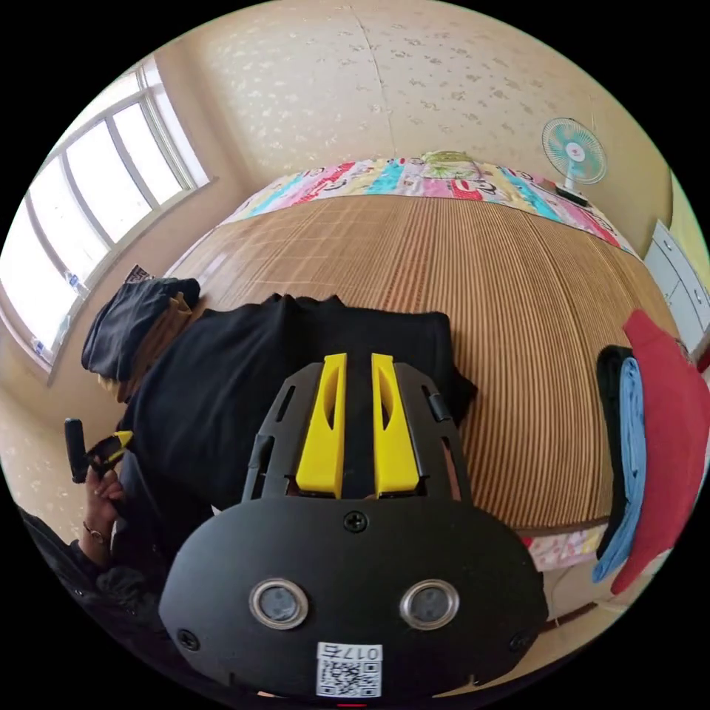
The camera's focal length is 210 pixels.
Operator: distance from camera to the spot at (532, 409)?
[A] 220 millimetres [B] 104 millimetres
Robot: A
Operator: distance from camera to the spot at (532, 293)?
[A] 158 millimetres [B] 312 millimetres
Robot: B
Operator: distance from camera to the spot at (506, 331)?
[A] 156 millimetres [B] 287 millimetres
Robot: B
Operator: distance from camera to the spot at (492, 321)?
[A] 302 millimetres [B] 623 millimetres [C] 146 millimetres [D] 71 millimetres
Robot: A
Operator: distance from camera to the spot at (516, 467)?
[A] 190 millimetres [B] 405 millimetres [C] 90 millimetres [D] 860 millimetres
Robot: A
